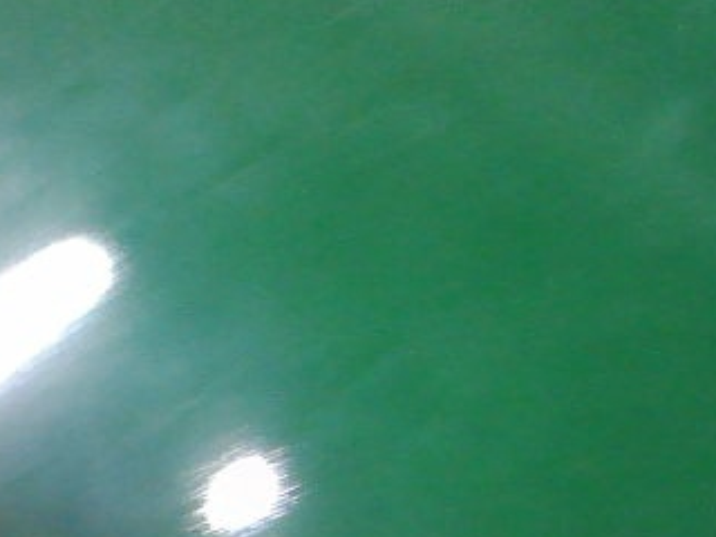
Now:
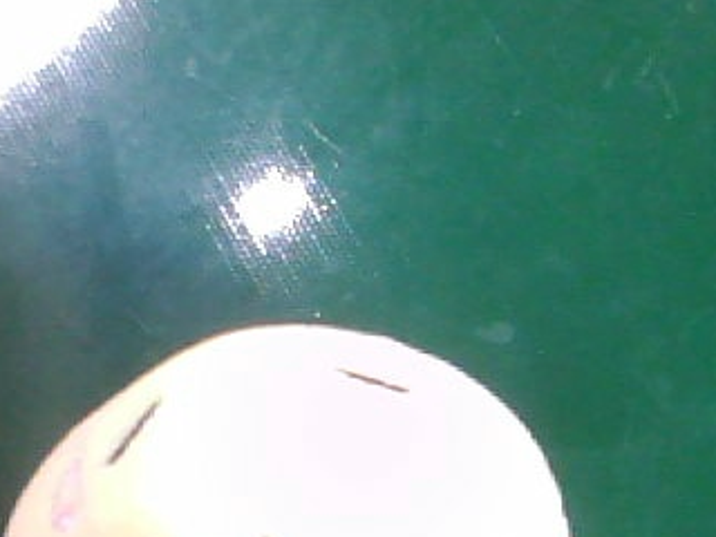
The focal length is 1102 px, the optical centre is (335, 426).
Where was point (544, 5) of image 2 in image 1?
[376, 388]
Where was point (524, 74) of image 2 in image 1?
[363, 433]
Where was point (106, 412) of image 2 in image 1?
out of view
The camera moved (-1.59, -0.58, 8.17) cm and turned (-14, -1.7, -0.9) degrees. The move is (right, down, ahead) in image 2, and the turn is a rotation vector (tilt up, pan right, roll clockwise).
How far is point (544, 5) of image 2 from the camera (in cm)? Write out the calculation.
Match in image 1: (376, 388)
Lens distortion: small
Corrected for the turn = (376, 388) rotated by (14, 1.7, 0.9) degrees = (414, 111)
Parallax in x = 414 - 544 = -130 px
Pixels from centre = 414 - 335 = 79 px
Depth = (focal length * move right - pixels from centre * move ahead) / parallax = (1102 * (-1.59) - 79 * 8.17) / (-130) = (-1752.18 - 645.43) / (-130) = -2397.61 / (-130) = 18.4 cm
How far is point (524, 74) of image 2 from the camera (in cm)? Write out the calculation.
Match in image 1: (363, 433)
Lens distortion: small
Corrected for the turn = (363, 433) rotated by (14, 1.7, 0.9) degrees = (399, 159)
Parallax in x = 399 - 524 = -125 px
Pixels from centre = 399 - 335 = 64 px
Depth = (focal length * move right - pixels from centre * move ahead) / parallax = (1102 * (-1.59) - 64 * 8.17) / (-125) = (-1752.18 - 522.88) / (-125) = -2275.06 / (-125) = 18.2 cm
